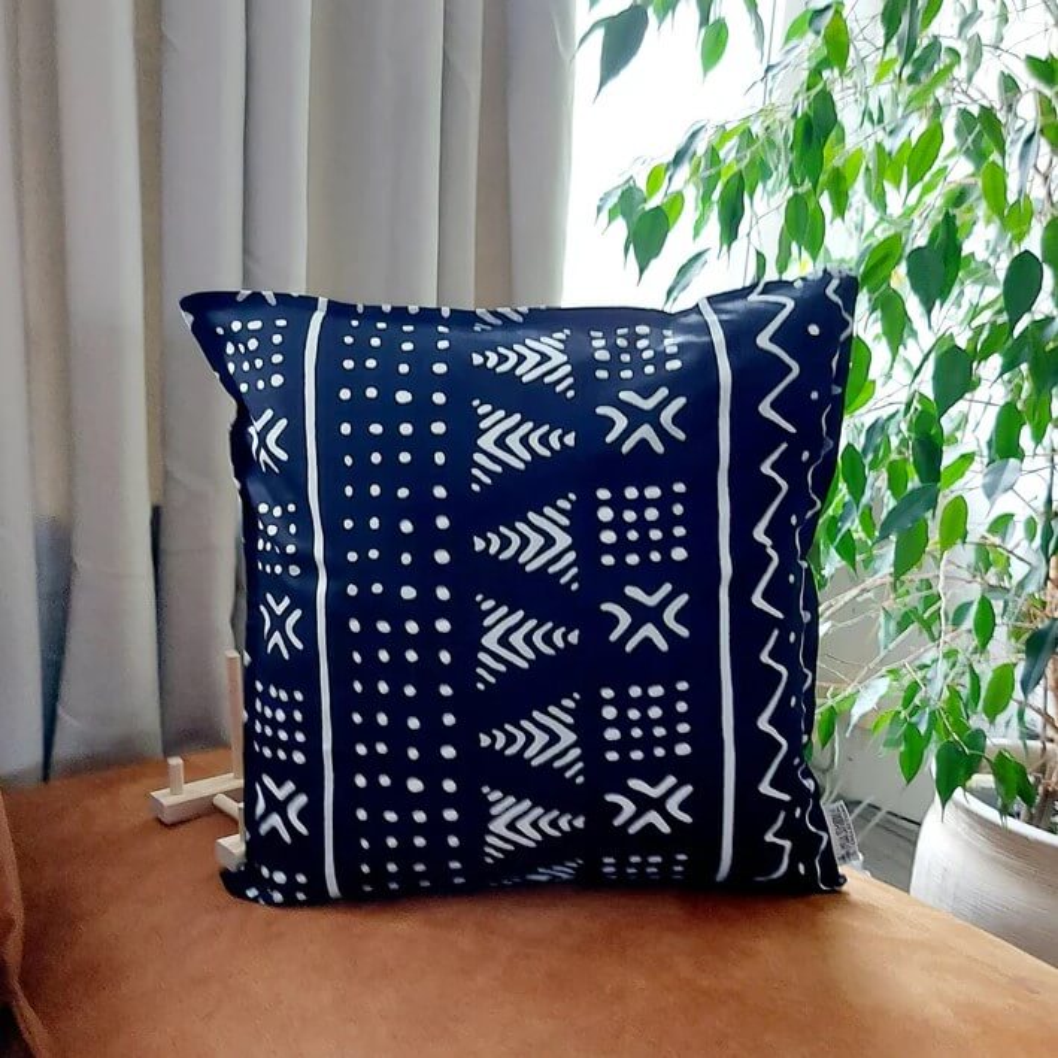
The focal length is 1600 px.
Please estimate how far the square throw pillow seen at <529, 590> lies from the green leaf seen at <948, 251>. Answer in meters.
0.47

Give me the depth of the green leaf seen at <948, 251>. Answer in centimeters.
131

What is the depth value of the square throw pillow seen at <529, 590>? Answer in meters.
1.14

